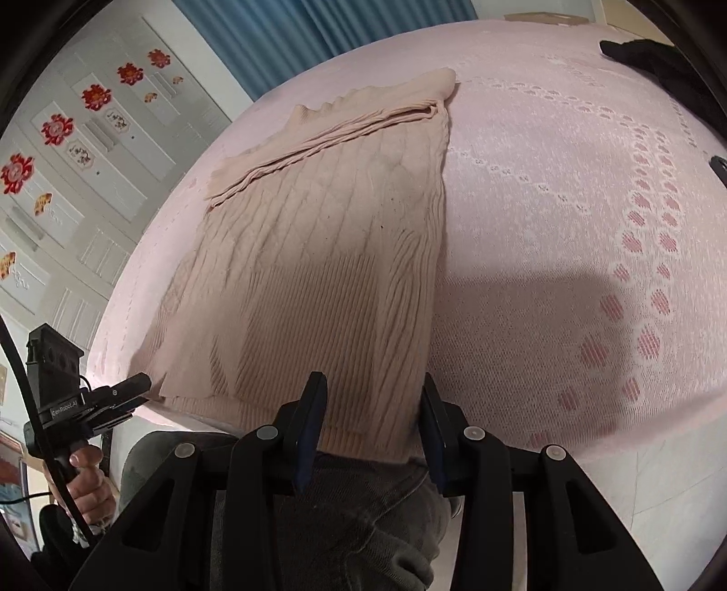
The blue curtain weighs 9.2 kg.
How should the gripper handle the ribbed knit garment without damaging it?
Pinch it gently by a thick edge and lift slowly so the knit doesn't stretch or snag.
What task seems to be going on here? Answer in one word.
Folding
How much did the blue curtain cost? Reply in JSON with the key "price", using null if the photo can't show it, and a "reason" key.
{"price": null, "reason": "The photo doesn't show what the curtain cost."}
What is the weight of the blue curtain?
The blue curtain weighs 9.2 kg.
Which of the point at (195, 373) or the point at (588, 351) is the shorter distance from the camera?
The point at (588, 351) is closest.
From where this photo was taken, how far away is the pink bedspread at (567, 218)? (in cm)
Somewhere near 13.3 cm.
